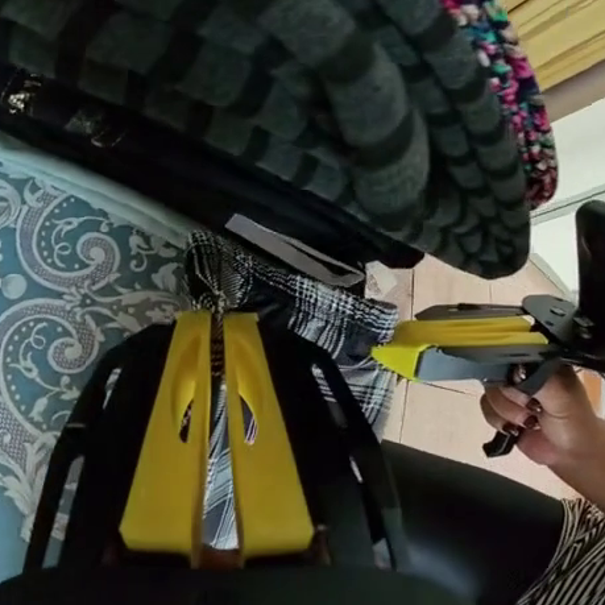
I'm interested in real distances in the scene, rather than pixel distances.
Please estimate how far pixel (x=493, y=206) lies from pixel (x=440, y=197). Approximately 3.0 cm
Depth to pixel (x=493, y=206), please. Approximately 17.6 cm
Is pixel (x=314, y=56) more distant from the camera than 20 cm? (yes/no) No
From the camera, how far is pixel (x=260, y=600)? Approximately 4.5 cm
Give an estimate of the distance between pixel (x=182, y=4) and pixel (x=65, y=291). Approximately 21.1 cm
